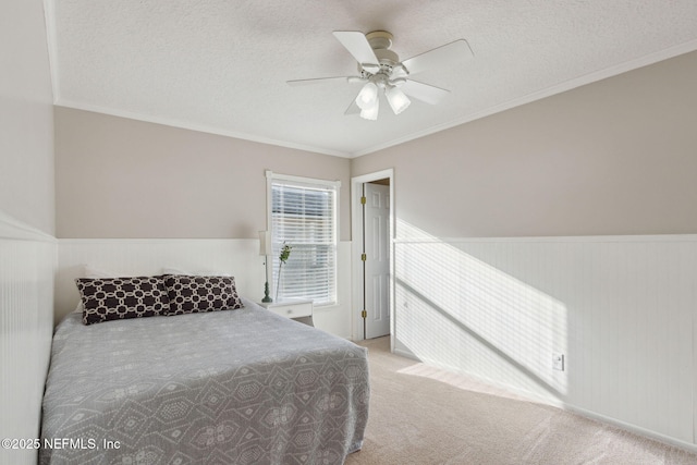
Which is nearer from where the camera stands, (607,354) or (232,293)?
(607,354)

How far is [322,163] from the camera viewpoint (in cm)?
469

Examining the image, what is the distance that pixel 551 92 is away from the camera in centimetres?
289

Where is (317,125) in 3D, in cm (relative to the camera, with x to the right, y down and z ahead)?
(-32, -110, 374)

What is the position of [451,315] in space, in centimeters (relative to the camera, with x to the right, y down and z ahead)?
(104, 84, 366)

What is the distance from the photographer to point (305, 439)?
1842mm

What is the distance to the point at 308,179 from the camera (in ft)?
14.9

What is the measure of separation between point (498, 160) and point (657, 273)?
1461mm

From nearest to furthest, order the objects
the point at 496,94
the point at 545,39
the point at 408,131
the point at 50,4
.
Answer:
the point at 50,4
the point at 545,39
the point at 496,94
the point at 408,131

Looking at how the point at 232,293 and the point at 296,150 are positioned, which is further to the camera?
the point at 296,150

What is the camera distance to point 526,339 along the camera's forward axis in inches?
120

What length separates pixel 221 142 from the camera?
12.9 feet

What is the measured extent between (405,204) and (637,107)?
2201 mm

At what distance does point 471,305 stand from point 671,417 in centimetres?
154

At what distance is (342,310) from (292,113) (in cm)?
261

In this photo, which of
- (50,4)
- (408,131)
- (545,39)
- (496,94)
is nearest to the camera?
(50,4)

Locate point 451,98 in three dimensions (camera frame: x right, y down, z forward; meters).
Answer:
(0.87, -1.14, 3.08)

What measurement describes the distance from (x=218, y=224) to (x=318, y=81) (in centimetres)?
226

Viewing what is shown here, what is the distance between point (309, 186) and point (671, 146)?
134 inches

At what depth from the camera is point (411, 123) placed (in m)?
3.70

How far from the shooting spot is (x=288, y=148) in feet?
14.4

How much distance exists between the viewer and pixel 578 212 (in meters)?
2.76
